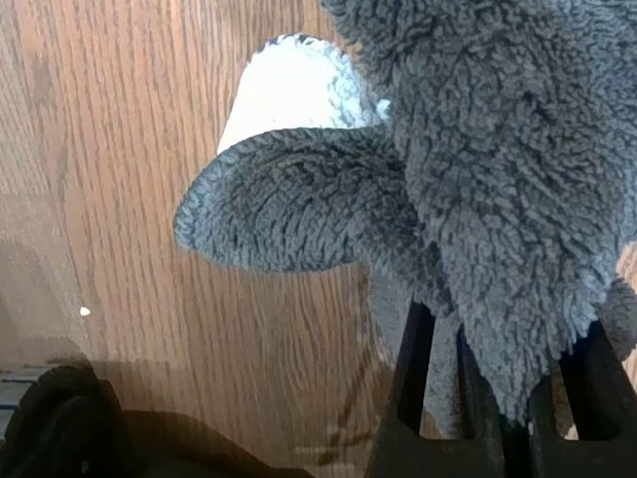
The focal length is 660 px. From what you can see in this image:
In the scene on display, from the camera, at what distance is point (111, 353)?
55.3cm

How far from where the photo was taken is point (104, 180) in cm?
49.5

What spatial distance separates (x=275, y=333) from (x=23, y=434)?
177mm

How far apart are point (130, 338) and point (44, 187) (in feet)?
0.423

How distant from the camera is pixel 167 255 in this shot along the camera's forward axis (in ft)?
1.671

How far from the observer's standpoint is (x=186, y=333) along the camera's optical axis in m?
0.532

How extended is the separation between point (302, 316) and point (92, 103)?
20.5 centimetres

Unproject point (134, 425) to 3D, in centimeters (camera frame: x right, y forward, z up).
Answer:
(-15.2, 57.8, -15.4)

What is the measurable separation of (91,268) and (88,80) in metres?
0.140

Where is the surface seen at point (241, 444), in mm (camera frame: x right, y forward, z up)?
(-64, 566, -171)

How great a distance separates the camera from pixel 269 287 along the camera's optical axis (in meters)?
0.507

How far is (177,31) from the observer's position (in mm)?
444

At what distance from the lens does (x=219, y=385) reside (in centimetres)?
54.7

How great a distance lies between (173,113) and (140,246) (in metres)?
0.105

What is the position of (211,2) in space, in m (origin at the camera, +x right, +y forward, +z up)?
(-0.066, 0.432, 0.148)

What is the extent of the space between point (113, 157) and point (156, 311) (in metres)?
0.121

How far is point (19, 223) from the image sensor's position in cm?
52.2

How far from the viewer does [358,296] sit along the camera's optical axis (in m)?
0.496
